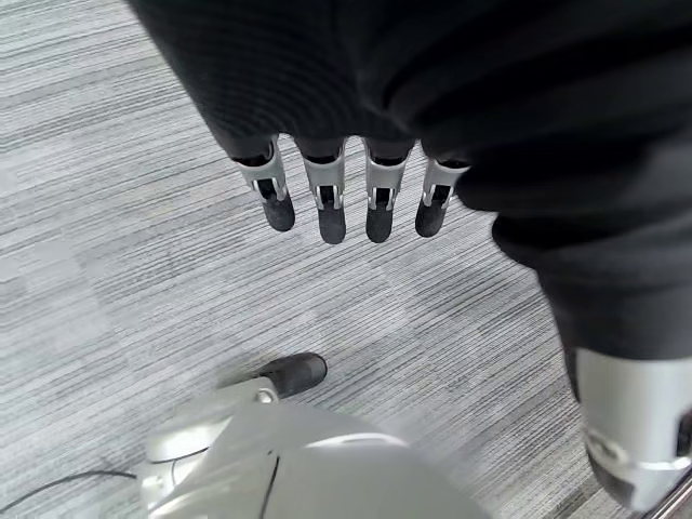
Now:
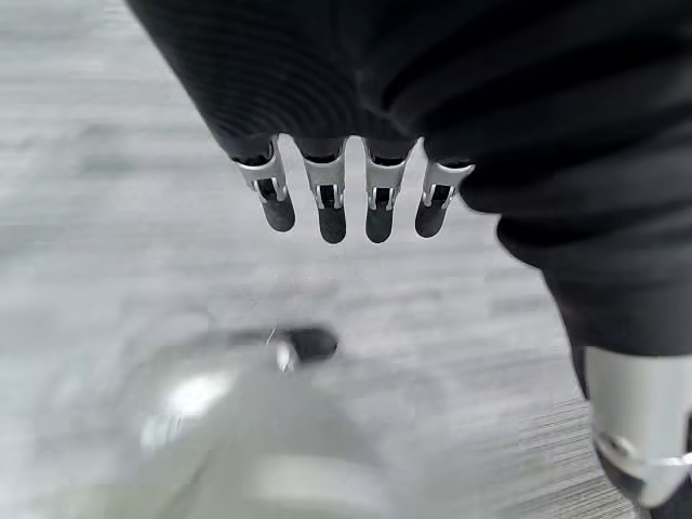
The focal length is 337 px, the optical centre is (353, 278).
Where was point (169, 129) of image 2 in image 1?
[45, 84]
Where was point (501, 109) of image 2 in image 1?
on the gripper
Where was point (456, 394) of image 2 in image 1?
[419, 260]
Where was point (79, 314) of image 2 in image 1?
[34, 292]
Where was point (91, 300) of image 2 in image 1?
[39, 276]
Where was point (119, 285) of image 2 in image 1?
[60, 255]
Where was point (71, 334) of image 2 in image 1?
[35, 312]
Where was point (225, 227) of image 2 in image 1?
[142, 168]
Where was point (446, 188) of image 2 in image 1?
on the gripper
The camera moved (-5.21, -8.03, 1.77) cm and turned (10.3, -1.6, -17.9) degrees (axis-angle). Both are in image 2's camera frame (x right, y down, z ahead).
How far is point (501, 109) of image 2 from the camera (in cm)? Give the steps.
Same point in image 1: it moves with the camera, so can't triangulate
Depth by eye ≈ 5.5 cm
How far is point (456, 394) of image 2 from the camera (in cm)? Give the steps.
Same point in image 1: (419, 260)
Lens distortion: small
Corrected for the turn = (419, 260) rotated by (-10.3, 1.6, 17.9) degrees = (422, 343)
Shift in y = 343 − 394 = -51 px
Pixels from centre = 343 − 278 = 65 px
Depth = (focal length × move down − pixels from centre × move ahead) / shift = (337 × (-8.03) − 65 × 1.77) / (-51) = (-2706.11 − 115.05) / (-51) = -2821.16 / (-51) = 55.3 cm
